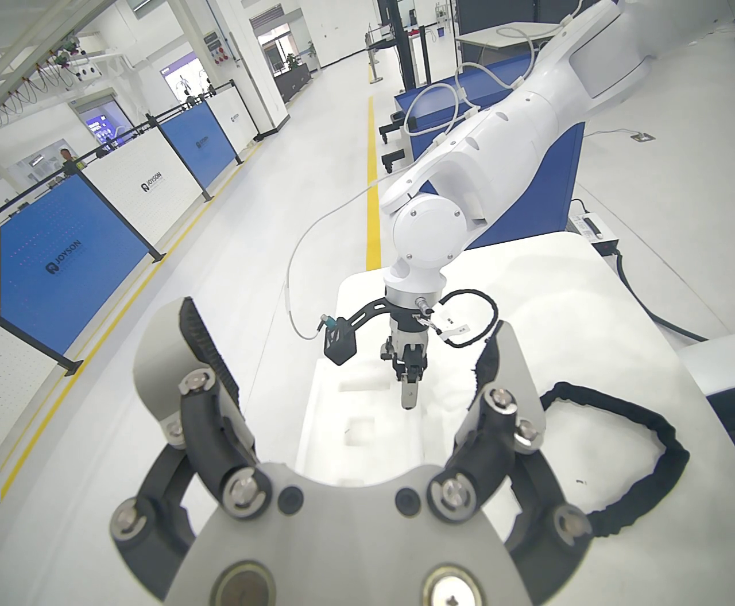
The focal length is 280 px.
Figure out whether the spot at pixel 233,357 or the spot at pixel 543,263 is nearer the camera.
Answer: the spot at pixel 543,263
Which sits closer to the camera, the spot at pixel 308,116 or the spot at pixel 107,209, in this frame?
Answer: the spot at pixel 107,209
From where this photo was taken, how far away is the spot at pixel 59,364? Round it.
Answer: 2.2 m
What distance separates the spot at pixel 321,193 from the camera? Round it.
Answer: 2.8 m
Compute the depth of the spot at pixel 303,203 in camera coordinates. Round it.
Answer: 2.7 m
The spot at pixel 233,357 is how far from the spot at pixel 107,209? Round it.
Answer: 2.4 m
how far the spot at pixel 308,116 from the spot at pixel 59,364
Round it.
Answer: 5.7 m
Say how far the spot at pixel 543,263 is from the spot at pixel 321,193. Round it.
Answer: 2.5 m
